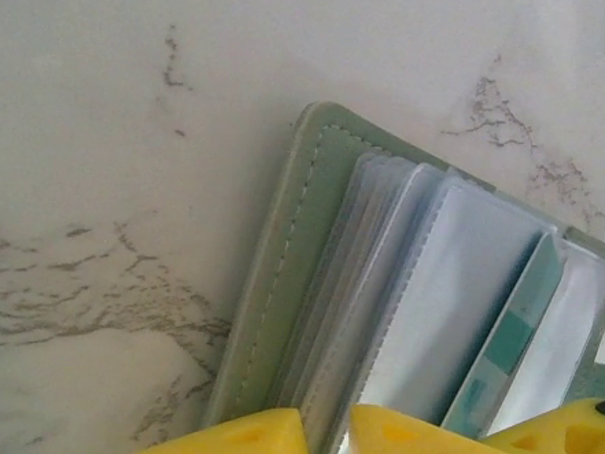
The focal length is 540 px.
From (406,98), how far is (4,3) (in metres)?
0.068

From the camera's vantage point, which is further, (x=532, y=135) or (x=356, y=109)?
(x=532, y=135)

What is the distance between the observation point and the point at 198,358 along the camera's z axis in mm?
88

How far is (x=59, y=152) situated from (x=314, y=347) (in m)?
0.048

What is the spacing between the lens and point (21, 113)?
64 millimetres

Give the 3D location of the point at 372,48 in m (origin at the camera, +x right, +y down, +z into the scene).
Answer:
(0.012, -0.031, 0.096)

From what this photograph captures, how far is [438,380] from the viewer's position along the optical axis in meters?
0.107

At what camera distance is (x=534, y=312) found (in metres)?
0.123

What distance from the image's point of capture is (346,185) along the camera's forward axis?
8.7cm

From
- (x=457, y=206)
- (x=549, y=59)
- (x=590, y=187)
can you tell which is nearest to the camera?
(x=457, y=206)

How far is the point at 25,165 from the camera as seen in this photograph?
0.217ft

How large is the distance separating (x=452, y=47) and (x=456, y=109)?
0.012 m

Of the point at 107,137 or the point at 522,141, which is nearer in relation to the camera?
the point at 107,137

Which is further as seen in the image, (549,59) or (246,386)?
(549,59)

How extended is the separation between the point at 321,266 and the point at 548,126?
0.280 feet

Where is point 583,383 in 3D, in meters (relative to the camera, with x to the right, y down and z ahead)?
(0.096, 0.053, 0.177)

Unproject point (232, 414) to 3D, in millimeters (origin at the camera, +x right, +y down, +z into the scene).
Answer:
(-12, 32, 89)

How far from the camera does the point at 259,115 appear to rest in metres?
0.085

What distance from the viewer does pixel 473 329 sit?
0.109 metres

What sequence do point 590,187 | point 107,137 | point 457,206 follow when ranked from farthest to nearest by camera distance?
point 590,187 → point 457,206 → point 107,137

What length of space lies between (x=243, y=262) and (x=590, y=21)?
113 millimetres

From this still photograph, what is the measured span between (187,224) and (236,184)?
0.010 metres

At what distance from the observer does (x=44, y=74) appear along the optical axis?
0.065 metres
